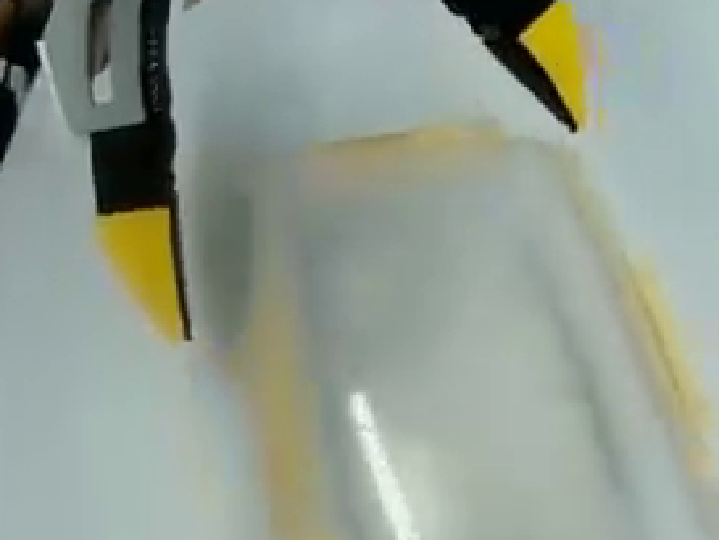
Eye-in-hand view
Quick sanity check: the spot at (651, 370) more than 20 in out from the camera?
No

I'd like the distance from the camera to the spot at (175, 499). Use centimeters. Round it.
20 cm

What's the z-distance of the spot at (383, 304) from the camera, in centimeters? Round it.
24 cm

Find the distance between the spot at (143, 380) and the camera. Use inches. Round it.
9 in

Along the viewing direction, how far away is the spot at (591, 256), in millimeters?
241 mm

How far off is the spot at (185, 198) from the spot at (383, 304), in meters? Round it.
0.12 m

